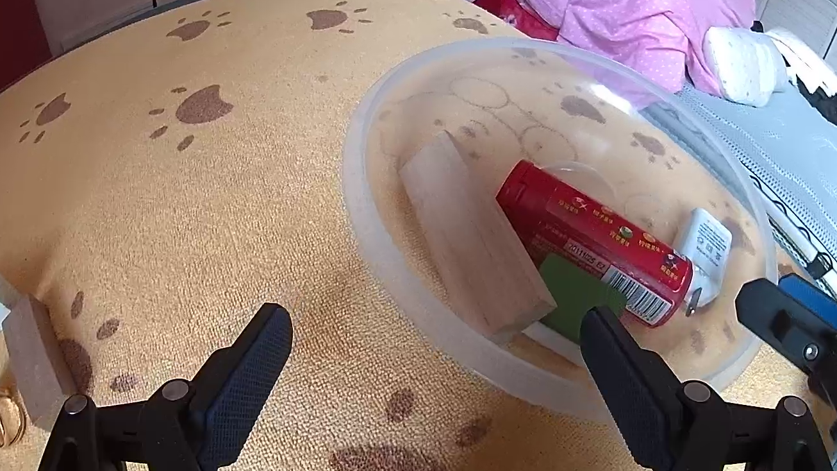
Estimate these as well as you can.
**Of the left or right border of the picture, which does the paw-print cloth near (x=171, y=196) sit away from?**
right

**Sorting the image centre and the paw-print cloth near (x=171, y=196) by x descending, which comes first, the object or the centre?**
the centre

